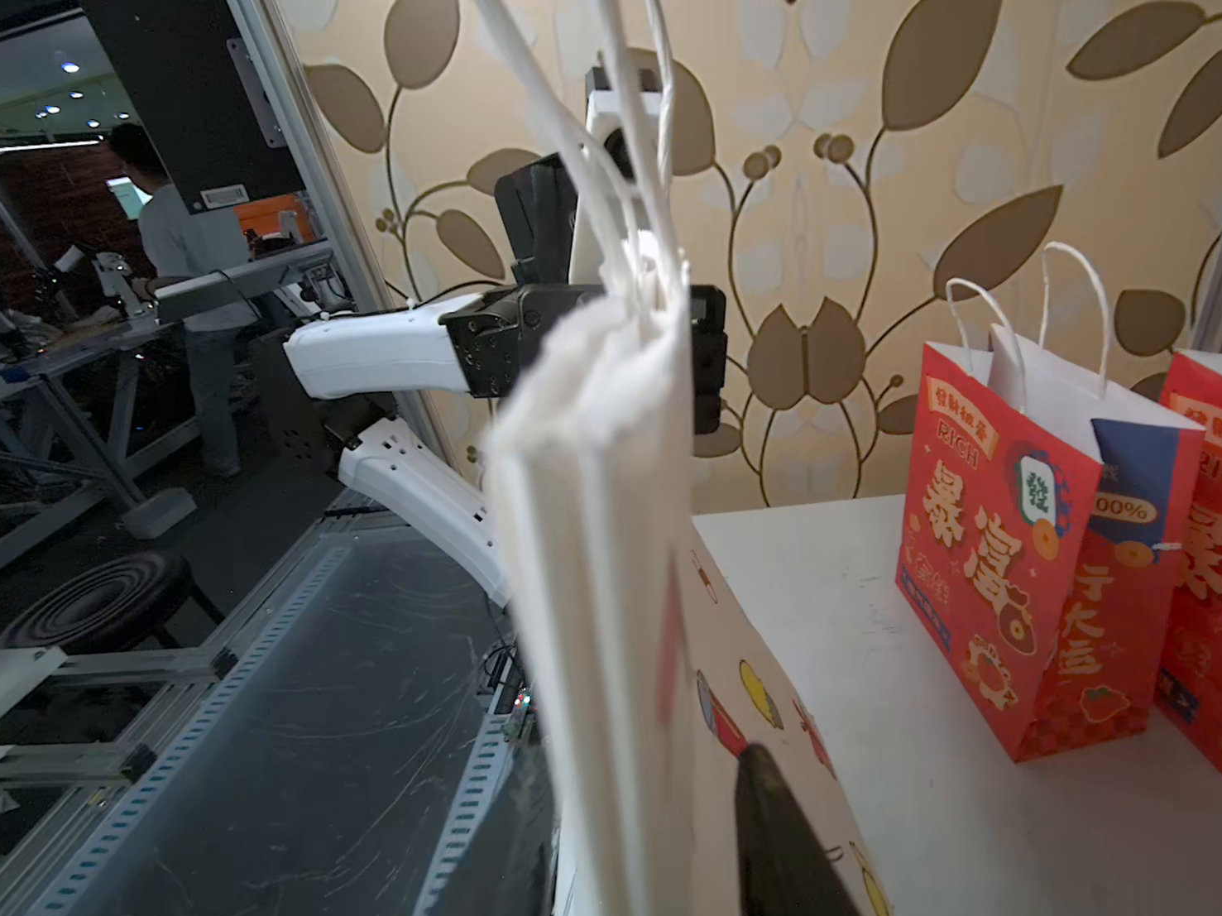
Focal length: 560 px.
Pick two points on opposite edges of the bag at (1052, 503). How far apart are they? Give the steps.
Real span ~ 21.3 cm
Opposite edges: (908, 486), (1184, 519)
Apparent span = sqrt((1184 - 908)**2 + (519 - 486)**2) = 278 px
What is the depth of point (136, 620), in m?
1.159
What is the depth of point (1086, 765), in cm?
43.6
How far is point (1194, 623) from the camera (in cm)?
41.9
